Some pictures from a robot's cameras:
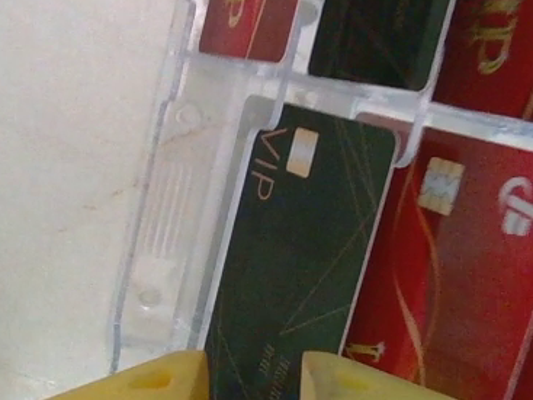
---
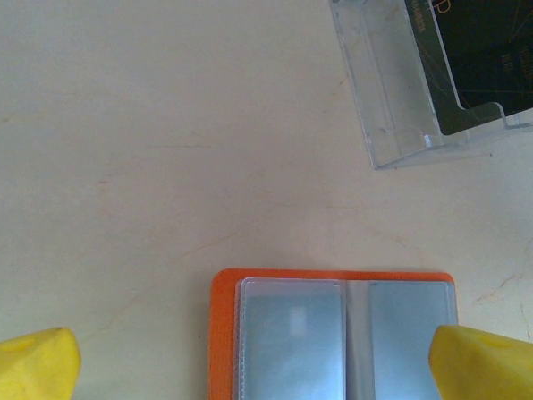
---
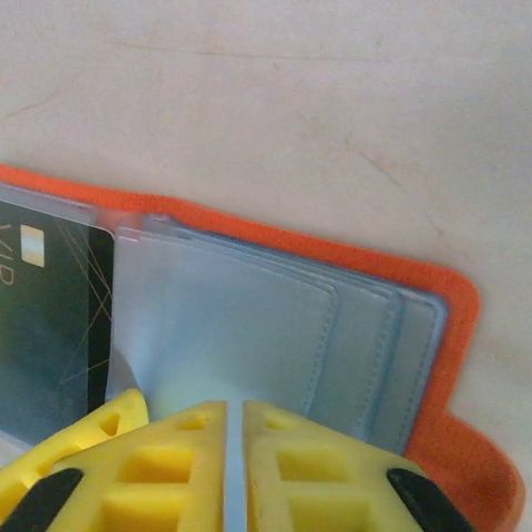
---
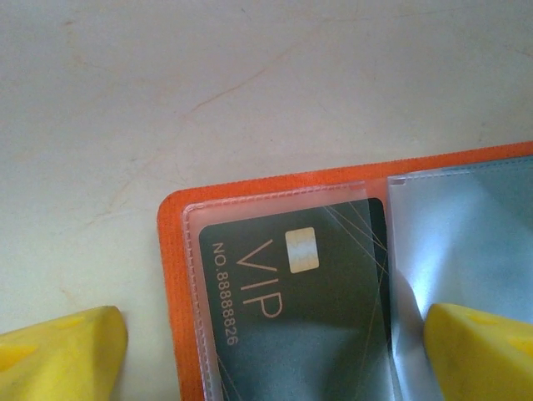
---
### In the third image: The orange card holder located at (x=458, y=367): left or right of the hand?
Right.

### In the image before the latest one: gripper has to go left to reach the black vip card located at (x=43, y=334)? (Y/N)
Y.

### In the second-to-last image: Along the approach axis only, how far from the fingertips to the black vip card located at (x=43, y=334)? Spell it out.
Four centimetres.

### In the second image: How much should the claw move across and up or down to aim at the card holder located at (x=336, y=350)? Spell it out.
Right by three centimetres and down by four centimetres.

